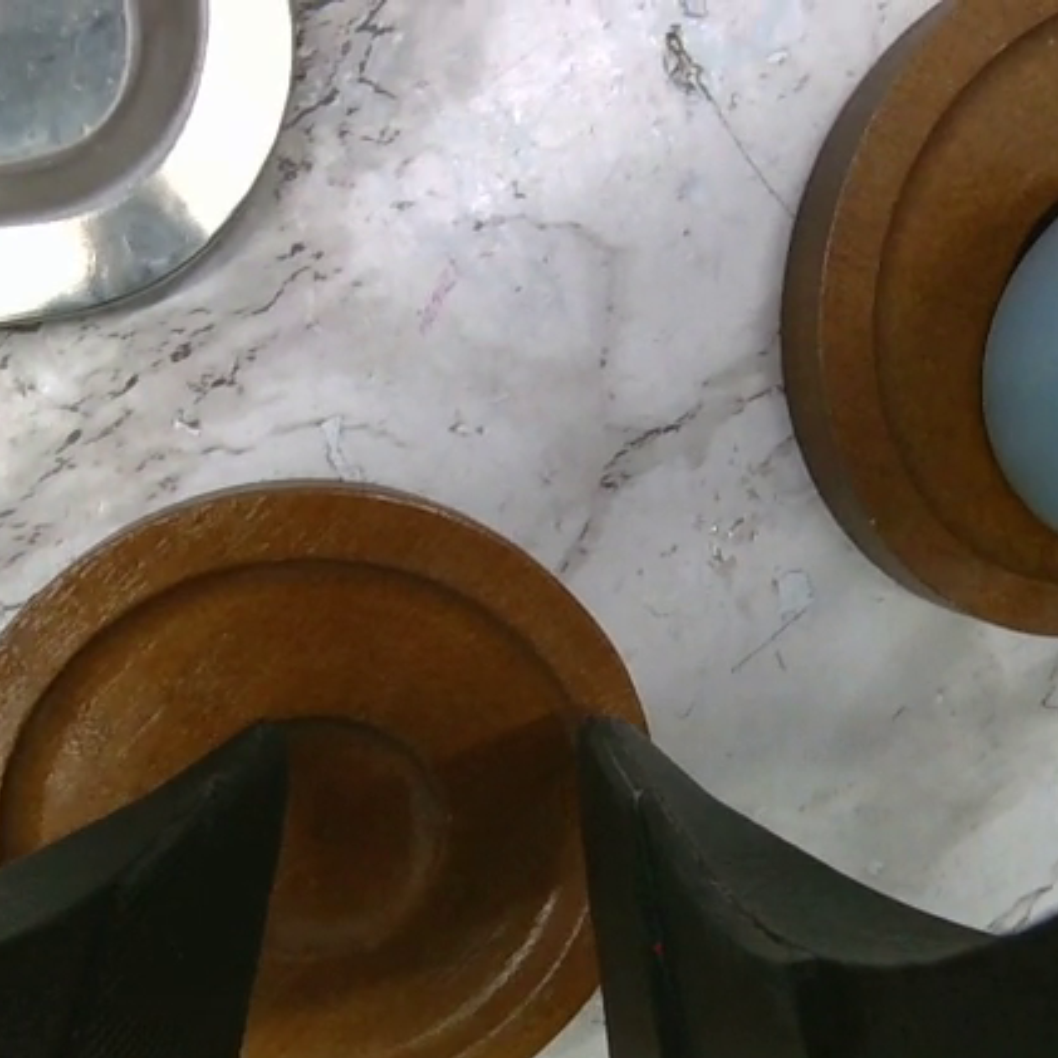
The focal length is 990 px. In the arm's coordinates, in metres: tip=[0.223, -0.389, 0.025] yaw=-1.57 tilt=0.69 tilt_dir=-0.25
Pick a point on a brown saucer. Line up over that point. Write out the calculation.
Brown saucer: at (428, 664)
Spot straight below the gripper: (431, 738)
Gap right in the image ≈ 0.000 m
Gap up in the image ≈ 0.013 m
Image right, in the arm's axes = (cos(yaw), sin(yaw)) = (cos(-1.57), sin(-1.57)) = (0.001, -1.000)
Image up, in the arm's axes = (-sin(yaw), cos(yaw)) = (1.000, 0.001)
Move = gap right × image right + gap up × image up = 0.000 × (0.001, -1.000) + 0.013 × (1.000, 0.001) = (0.013, 0.000) m
New position = tip + move = (0.223, -0.389) + (0.013, 0.000) = (0.236, -0.389) m
Length of the move = √(0.013² + 0.000²) = 0.013 m
Lined up to begin with (within 0.02 m)? 0.013 < 0.02, so yes
